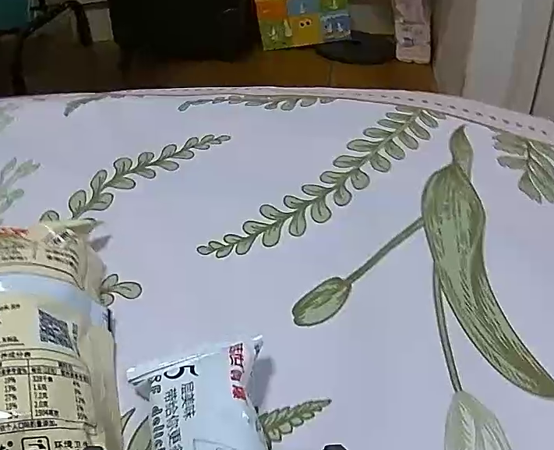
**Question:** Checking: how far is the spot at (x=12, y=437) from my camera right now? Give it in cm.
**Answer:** 14 cm

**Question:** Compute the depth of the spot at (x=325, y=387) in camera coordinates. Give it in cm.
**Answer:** 20 cm

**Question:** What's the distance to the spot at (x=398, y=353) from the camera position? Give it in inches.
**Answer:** 8 in

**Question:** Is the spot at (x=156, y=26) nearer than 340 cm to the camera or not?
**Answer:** Yes

